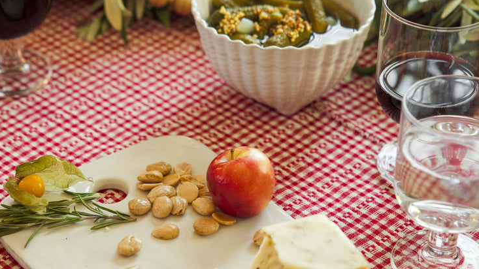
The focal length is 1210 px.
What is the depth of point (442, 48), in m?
1.021
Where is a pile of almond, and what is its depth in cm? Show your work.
Pixel: (176, 198)
Edges: (138, 179), (232, 223)
Apparent size = sqrt((232 - 138)**2 + (223 - 179)**2) = 104 px
Physical size ~ 8.9 cm
Depth = focal length * physical size / apparent size = 1210 * 8.9 / 104 = 103.5 cm
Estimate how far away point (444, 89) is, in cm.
99.6
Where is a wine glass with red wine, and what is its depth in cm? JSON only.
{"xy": [423, 40], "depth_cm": 102.1}
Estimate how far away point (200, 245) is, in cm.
99.4
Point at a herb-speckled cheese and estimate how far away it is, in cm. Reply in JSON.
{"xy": [305, 268], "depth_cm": 89.7}
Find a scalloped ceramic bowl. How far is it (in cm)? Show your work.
Pixel: (287, 63)
Edges: (200, 39), (368, 28)
Apparent size = sqrt((368 - 200)**2 + (39 - 28)**2) = 168 px
Physical size ~ 15.7 cm
Depth = focal length * physical size / apparent size = 1210 * 15.7 / 168 = 113.1 cm
